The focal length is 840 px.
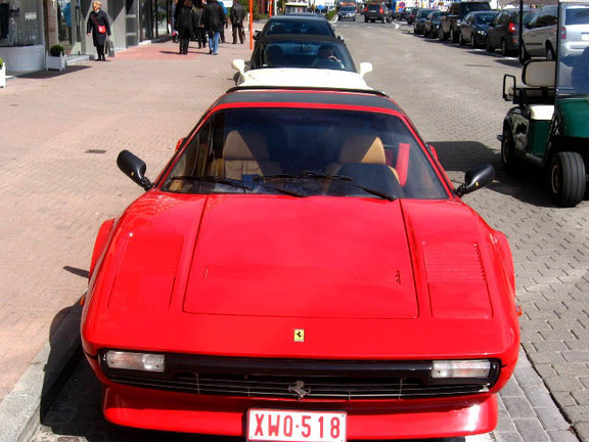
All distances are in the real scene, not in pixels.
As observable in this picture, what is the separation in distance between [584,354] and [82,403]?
9.83 feet

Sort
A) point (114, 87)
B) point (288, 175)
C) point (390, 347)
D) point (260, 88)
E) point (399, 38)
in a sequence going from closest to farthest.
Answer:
point (390, 347)
point (288, 175)
point (260, 88)
point (114, 87)
point (399, 38)

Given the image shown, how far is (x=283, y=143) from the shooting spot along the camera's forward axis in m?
4.96

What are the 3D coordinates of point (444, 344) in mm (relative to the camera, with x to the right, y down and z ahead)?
(618, 508, 3470)

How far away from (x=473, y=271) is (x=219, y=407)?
4.35 ft

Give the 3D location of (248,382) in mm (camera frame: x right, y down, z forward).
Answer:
(-188, 665, 3474)

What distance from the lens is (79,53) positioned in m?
27.1

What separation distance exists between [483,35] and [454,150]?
1003 inches

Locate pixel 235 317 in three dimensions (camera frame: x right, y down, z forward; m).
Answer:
(-0.25, 0.41, 3.56)

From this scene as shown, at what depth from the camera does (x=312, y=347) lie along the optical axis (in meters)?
3.43

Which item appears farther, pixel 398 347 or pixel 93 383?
pixel 93 383

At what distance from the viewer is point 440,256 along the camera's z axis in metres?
4.02

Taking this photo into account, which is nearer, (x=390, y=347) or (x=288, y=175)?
(x=390, y=347)

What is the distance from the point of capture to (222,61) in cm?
2756

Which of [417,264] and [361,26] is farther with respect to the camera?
[361,26]

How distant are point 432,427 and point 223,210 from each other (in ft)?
5.04

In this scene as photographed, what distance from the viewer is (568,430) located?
4.28 meters

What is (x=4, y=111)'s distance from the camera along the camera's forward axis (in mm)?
15120

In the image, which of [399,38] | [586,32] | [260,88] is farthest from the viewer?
[399,38]

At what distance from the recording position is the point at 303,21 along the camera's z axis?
1764 cm

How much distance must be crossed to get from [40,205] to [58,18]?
17331mm

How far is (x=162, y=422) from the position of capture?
3.61 meters

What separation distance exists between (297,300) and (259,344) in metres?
0.31
